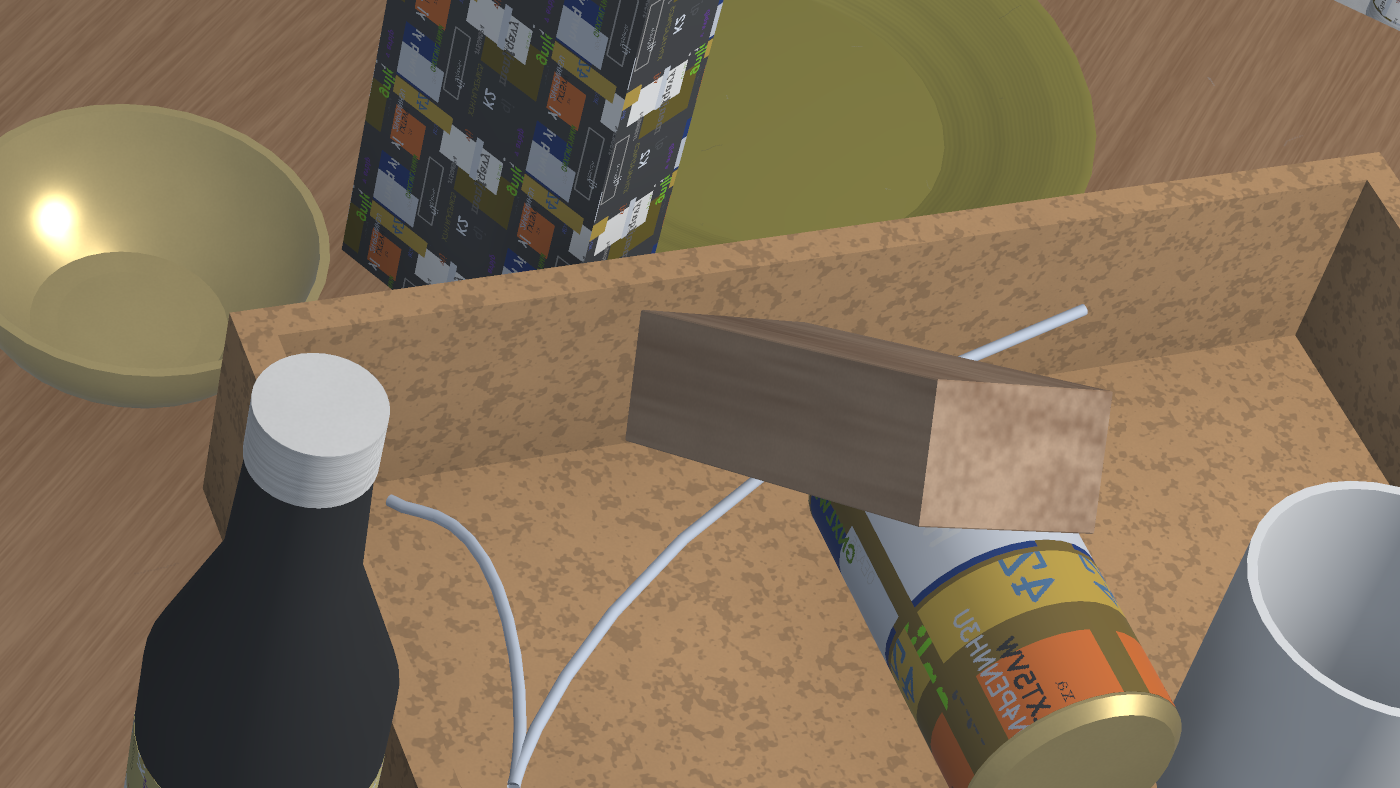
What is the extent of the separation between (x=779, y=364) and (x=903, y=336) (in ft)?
0.529

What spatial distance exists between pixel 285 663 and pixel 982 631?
0.252 metres

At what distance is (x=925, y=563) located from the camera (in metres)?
1.021

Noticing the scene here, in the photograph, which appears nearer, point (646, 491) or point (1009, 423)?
point (1009, 423)

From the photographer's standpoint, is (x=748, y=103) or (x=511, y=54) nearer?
(x=511, y=54)

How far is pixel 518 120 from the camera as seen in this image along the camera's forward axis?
105.4 centimetres

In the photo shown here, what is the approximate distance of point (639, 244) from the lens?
108.9 centimetres

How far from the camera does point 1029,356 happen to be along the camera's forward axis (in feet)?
3.780

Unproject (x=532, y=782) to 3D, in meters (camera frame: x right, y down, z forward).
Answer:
(-0.047, 0.108, 1.014)

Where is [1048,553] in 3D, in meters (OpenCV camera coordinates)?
(0.097, 0.045, 1.019)

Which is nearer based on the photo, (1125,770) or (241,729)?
(241,729)

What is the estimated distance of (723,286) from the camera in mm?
1067

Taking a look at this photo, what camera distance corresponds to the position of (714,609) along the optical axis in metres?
1.070

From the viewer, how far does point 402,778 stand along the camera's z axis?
36.47 inches

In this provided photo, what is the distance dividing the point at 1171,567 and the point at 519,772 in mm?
259

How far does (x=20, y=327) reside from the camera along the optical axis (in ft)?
3.556

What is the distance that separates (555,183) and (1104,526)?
0.678 feet
